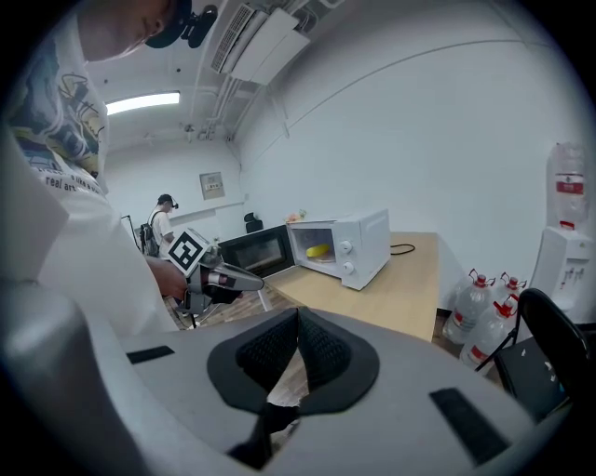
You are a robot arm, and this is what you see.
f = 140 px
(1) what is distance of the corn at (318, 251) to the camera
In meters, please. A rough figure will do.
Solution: 0.73 meters
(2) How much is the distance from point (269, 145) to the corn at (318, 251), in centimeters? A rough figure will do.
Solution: 197 centimeters
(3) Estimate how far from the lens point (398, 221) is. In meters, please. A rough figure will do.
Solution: 0.97 meters
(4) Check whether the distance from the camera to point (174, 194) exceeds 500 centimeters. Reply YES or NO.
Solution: NO
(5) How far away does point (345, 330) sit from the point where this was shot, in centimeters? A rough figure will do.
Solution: 7 centimeters
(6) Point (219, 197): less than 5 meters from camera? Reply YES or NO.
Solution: YES
